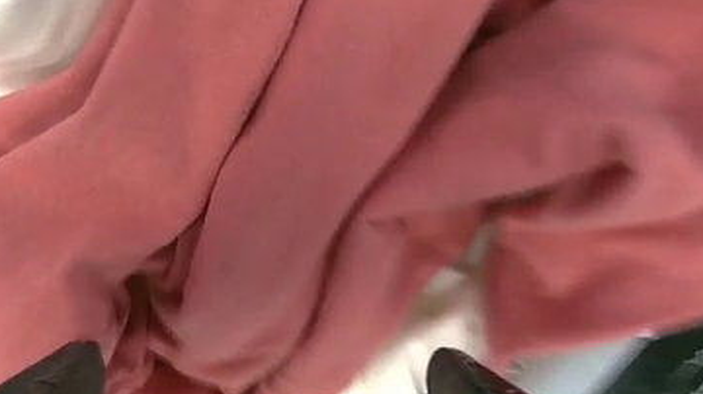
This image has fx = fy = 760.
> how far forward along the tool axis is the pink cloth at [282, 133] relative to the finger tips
I'd say 3.7 centimetres.
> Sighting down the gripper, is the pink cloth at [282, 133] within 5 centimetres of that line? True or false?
True
